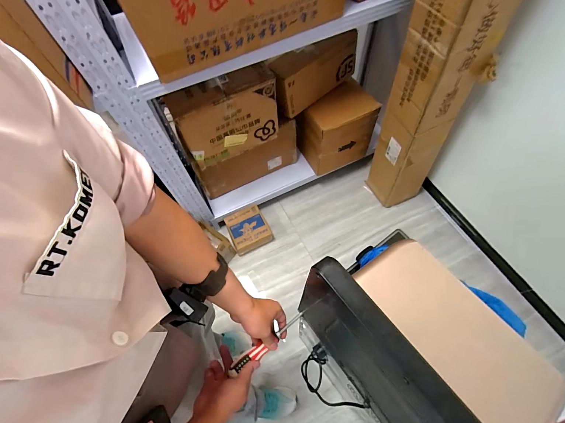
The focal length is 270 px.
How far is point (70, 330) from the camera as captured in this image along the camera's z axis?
200mm

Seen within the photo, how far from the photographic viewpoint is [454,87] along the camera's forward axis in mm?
910

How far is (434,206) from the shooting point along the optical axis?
1.644 meters

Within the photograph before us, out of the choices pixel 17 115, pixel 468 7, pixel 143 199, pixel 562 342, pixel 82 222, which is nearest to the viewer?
pixel 17 115

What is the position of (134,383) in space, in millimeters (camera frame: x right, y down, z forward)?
(-147, 170, 272)

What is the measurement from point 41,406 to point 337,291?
280mm

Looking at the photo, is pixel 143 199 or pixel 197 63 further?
pixel 197 63

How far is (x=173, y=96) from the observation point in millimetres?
1064

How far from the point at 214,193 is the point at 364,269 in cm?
121.5

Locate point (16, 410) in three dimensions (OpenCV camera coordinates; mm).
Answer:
(-165, 124, 170)

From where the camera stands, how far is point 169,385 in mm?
434

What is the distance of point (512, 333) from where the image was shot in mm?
328

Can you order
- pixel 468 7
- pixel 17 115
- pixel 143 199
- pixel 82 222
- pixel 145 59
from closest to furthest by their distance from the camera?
pixel 17 115 < pixel 82 222 < pixel 143 199 < pixel 468 7 < pixel 145 59

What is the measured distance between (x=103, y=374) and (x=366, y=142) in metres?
1.471

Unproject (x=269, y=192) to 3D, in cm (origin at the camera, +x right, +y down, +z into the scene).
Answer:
(-7.1, -10.8, 153.0)

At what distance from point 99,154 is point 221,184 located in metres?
1.193

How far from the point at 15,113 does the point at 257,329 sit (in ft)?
1.455

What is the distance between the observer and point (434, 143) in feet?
3.909

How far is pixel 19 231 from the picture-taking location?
176 mm

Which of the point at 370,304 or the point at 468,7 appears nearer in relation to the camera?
the point at 370,304

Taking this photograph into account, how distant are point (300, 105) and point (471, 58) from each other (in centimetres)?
65.4

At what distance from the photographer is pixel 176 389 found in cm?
43.4

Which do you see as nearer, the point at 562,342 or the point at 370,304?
the point at 370,304
